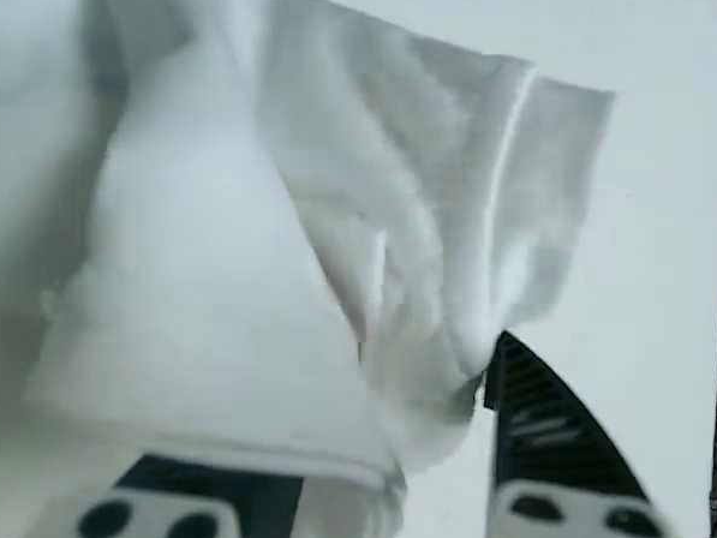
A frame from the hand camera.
- What is the depth value of the spot at pixel column 59, row 460, in mm?
= 187
- Tell me how far it is between the spot at pixel column 42, row 478 and the spot at pixel column 665, row 506. (in mm)
= 307
- Say the depth of the spot at pixel column 658, row 447. (in mm)
= 299
